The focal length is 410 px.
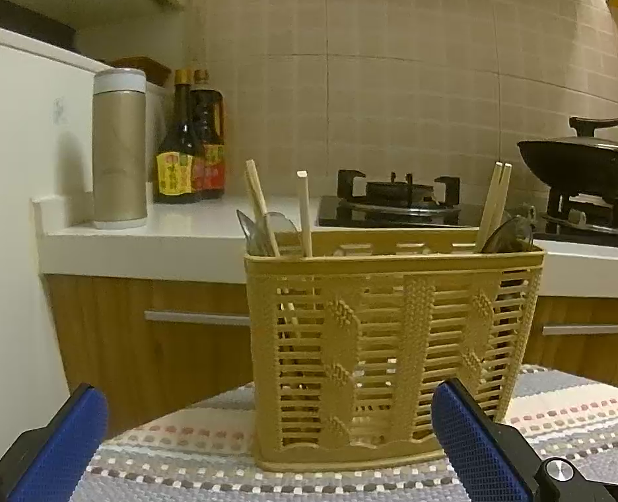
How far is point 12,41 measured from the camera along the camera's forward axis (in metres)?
0.334

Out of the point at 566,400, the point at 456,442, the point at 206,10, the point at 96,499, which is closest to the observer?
the point at 456,442

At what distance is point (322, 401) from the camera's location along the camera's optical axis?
0.748ft

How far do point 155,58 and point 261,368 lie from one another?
0.957m

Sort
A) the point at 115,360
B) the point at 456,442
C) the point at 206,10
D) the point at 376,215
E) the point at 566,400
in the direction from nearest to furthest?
the point at 456,442 < the point at 566,400 < the point at 115,360 < the point at 376,215 < the point at 206,10

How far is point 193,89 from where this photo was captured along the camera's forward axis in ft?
2.712

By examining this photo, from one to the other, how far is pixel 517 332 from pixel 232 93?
0.898 m

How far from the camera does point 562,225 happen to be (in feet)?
1.821

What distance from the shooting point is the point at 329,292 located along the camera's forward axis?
21.0cm

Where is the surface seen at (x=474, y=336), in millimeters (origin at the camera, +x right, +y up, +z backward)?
(100, -50, -227)

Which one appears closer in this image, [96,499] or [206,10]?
[96,499]

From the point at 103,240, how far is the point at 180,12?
2.507 ft

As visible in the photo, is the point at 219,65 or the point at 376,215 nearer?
the point at 376,215

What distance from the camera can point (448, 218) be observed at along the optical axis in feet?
2.018

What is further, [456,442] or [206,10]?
[206,10]

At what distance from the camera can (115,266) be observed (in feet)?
1.406

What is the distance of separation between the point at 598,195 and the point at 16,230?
96.1 centimetres

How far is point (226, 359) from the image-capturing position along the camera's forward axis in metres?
0.455

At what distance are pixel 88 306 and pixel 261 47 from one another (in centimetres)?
76.1

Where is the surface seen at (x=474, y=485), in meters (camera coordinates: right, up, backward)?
(0.041, -0.055, -0.079)

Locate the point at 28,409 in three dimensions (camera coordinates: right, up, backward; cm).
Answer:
(-34.8, -19.5, -39.0)

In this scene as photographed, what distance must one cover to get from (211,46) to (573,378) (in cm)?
100.9

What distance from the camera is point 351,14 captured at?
895 millimetres
